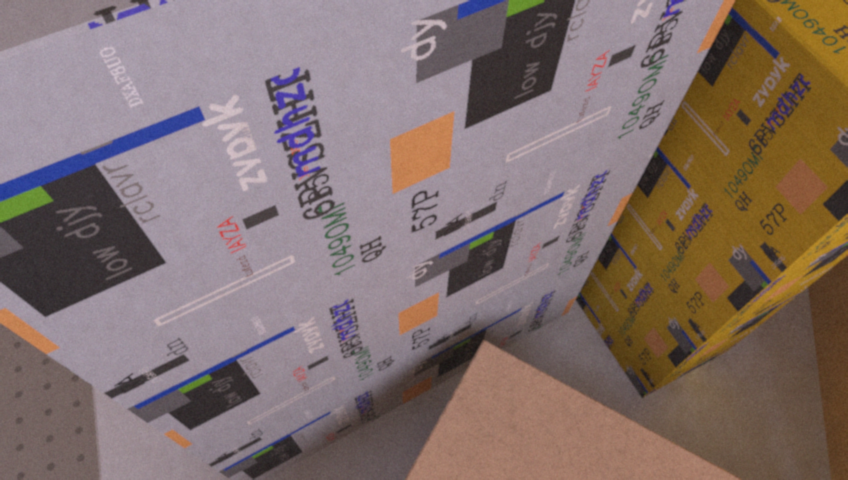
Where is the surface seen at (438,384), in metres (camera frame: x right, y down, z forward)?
(0.008, 0.082, 0.371)

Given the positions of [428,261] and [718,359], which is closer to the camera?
[428,261]

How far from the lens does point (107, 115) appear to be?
0.110m

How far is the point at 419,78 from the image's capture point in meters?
0.145

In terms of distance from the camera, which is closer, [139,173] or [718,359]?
[139,173]

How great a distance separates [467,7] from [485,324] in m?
0.210

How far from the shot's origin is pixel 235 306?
183mm

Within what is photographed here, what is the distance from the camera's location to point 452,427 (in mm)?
273

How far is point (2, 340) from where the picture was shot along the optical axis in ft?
3.589

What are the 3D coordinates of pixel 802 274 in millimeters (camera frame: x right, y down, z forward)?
(149, 14, 260)

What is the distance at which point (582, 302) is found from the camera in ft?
1.280

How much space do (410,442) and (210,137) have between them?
266 millimetres

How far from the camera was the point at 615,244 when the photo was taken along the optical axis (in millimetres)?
327

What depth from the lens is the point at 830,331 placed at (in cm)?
37.3

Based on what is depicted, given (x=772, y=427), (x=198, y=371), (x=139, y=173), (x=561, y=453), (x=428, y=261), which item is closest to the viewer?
(x=139, y=173)

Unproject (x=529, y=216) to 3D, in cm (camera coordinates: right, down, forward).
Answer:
(3.9, -0.9, 24.1)

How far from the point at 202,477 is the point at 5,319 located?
23.7 centimetres

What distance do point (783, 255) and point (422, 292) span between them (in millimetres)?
126

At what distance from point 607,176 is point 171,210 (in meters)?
0.167

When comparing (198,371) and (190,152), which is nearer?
(190,152)

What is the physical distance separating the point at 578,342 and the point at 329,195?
0.260m

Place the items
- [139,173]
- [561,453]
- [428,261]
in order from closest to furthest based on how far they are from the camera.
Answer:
[139,173], [428,261], [561,453]

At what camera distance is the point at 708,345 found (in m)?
0.308
